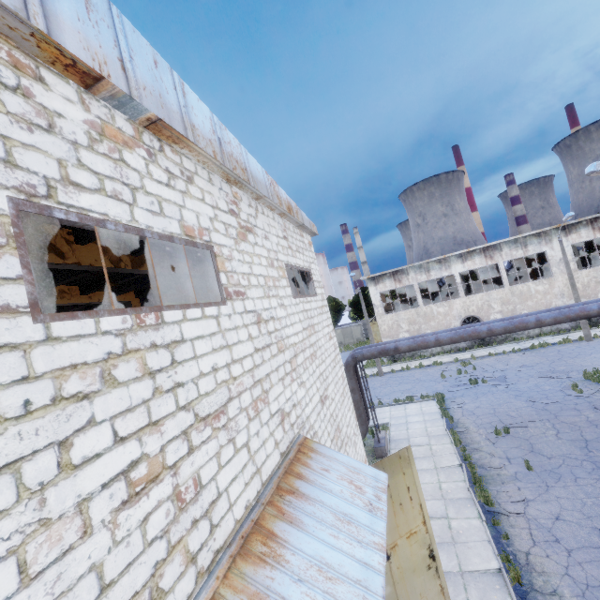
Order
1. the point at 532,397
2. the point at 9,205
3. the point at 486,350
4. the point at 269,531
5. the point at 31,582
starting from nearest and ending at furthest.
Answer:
1. the point at 31,582
2. the point at 9,205
3. the point at 269,531
4. the point at 532,397
5. the point at 486,350

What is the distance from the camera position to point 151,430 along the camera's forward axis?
10.1ft

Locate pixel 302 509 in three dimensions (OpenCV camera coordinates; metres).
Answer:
(0.04, 3.19, 4.57)

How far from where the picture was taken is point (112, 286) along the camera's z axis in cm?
880

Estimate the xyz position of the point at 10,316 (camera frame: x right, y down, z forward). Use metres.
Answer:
(-2.13, 0.12, 2.21)

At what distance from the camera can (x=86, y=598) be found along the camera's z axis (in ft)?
7.28

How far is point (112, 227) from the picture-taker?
130 inches

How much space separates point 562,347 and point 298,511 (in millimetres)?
29430

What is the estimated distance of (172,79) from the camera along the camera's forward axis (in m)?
4.62

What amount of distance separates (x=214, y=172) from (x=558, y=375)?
78.4 ft

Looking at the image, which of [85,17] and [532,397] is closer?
[85,17]

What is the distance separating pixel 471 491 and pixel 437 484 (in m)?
1.35

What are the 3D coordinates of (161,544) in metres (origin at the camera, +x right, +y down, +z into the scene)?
(-1.33, 2.35, 2.88)

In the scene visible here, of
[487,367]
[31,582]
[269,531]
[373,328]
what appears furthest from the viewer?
[373,328]

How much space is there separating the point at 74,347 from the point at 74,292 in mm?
11892

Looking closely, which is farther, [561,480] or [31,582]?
[561,480]

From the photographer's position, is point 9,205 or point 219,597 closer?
point 9,205

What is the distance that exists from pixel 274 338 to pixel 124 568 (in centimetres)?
437

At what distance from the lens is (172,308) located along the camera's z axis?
3.85 m

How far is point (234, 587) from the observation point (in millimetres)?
3271

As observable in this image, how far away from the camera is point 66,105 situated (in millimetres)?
3094

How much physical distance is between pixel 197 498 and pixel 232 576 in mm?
932

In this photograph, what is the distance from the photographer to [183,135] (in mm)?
4531
